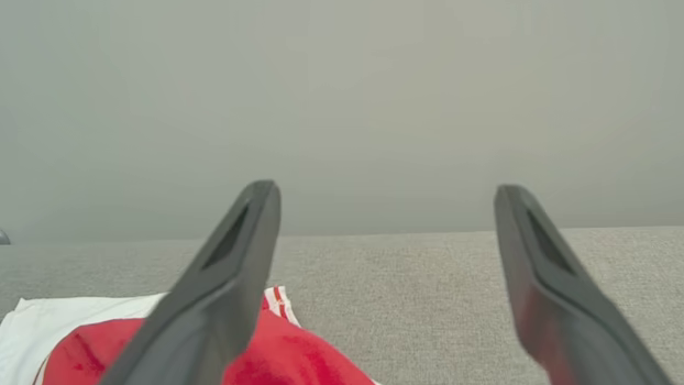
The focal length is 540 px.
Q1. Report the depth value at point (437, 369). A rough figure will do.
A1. 0.33 m

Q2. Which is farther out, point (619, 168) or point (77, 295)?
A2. point (619, 168)

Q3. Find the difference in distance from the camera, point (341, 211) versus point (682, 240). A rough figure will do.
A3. 0.28 m

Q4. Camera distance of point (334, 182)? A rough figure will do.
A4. 0.72 m

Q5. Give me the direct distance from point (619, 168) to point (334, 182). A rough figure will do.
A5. 0.35 m

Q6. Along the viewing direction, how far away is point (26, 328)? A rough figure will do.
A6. 0.41 m

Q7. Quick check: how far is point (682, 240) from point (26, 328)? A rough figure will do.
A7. 0.53 m

